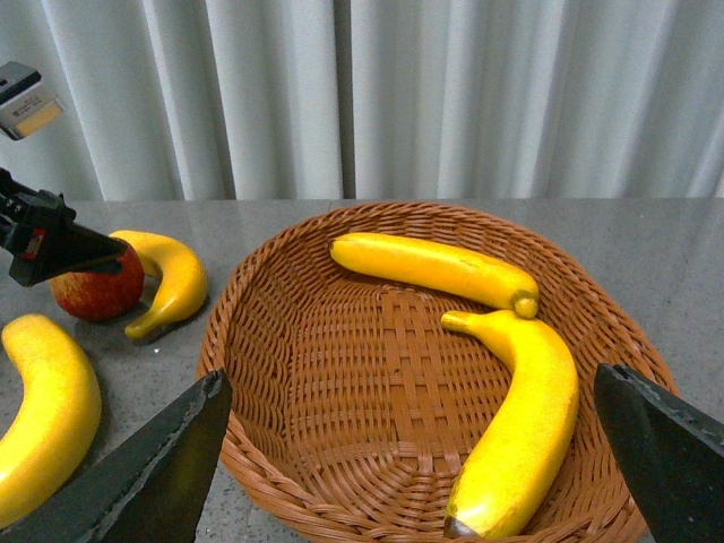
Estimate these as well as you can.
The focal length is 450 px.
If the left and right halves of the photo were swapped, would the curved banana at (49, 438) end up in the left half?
no
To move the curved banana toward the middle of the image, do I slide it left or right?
right
